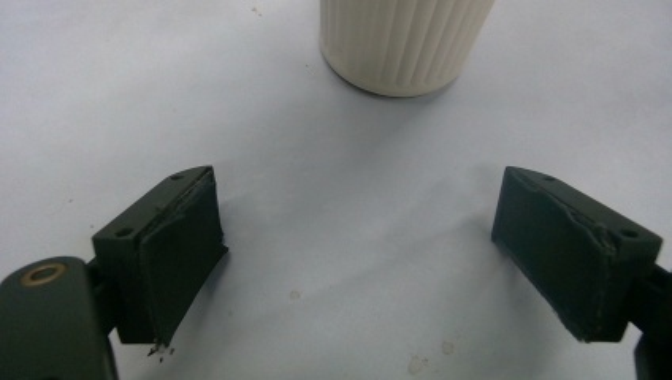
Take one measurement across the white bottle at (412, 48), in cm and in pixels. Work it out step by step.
True size ≈ 5.2 cm
Edges: (320, 48), (469, 48)
Size in the image = 469 − 320 = 149 px
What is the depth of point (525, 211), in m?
0.081
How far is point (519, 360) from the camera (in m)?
0.091
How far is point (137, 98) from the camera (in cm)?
12.2
